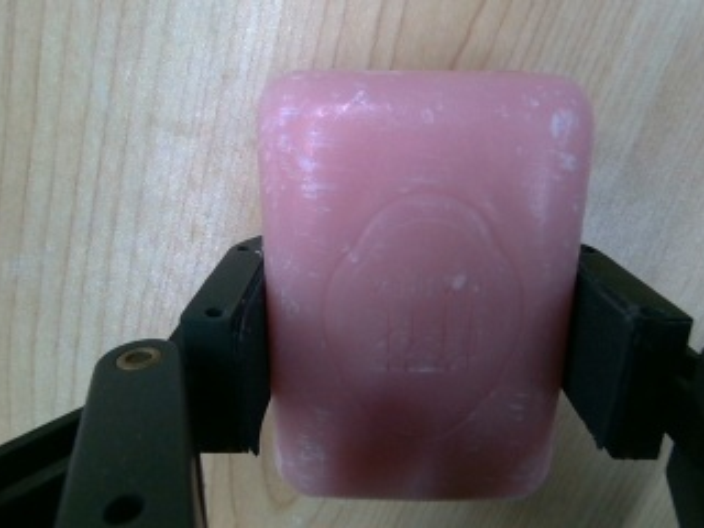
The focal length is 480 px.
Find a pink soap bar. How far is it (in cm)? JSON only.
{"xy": [423, 163], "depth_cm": 7.2}
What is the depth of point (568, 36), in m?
0.092
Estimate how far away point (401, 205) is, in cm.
7.3
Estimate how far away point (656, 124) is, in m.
0.096
